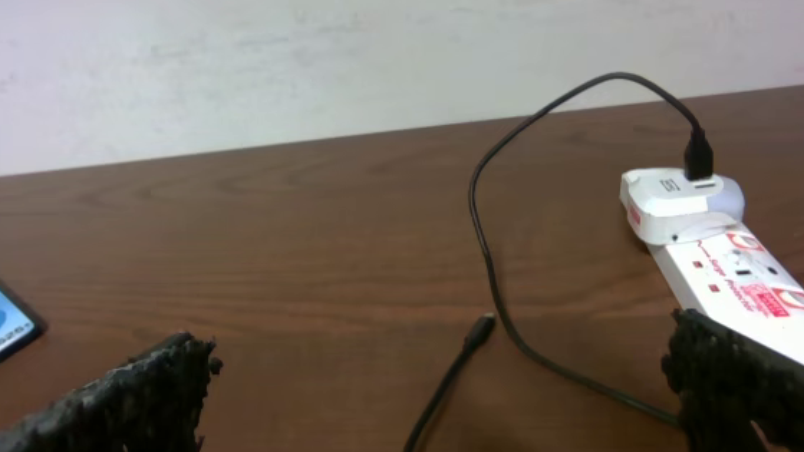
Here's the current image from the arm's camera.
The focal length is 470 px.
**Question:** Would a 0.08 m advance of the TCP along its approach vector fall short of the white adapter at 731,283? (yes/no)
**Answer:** Yes

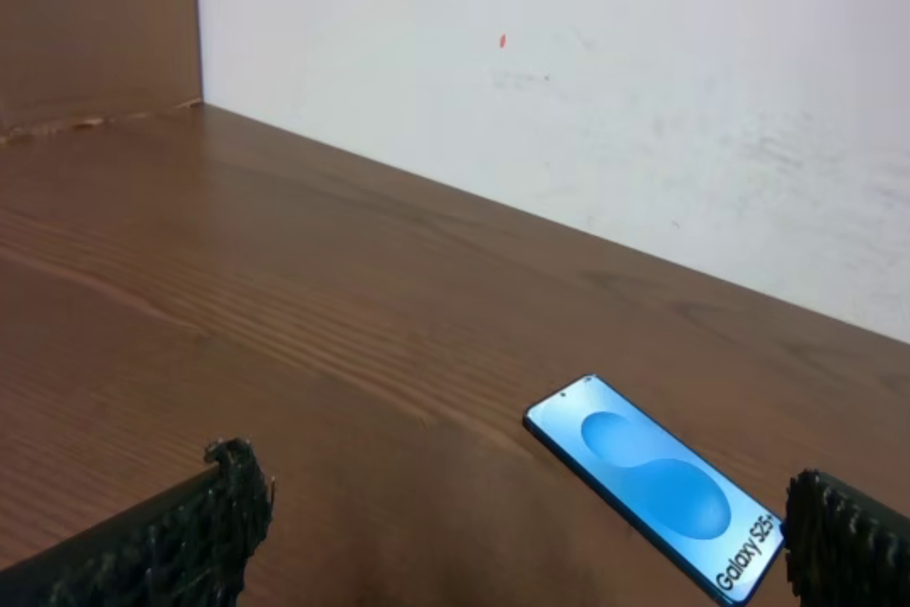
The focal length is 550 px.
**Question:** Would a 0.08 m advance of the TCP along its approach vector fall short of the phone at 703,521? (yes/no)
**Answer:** Yes

